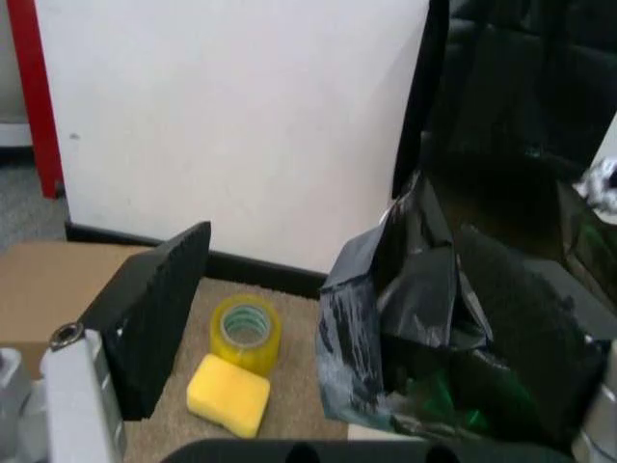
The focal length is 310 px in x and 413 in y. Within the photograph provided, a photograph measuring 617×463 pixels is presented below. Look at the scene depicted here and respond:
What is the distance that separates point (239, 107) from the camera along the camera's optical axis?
0.547 meters

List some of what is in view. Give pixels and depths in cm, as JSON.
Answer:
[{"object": "bag", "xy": [435, 328], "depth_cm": 23.7}]

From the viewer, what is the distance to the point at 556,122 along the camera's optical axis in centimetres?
47.5

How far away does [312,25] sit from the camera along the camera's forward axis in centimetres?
50.0

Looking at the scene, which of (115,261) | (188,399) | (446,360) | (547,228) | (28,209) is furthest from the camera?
(28,209)

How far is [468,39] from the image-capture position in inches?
17.47

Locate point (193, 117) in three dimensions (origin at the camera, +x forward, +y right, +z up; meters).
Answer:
(0.555, -0.205, 0.157)

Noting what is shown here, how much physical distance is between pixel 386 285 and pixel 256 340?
35.0cm

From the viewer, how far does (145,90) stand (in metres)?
0.540

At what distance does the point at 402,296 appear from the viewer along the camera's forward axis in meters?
0.261

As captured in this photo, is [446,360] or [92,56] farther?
[92,56]

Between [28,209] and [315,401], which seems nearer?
[315,401]

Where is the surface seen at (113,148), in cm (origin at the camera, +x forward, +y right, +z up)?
(57.7, -36.5, 12.1)

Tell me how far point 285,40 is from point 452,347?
0.434 meters

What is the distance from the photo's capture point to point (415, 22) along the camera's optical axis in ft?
1.623

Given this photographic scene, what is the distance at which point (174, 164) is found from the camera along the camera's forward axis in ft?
1.925

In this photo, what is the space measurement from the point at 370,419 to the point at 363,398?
12 mm
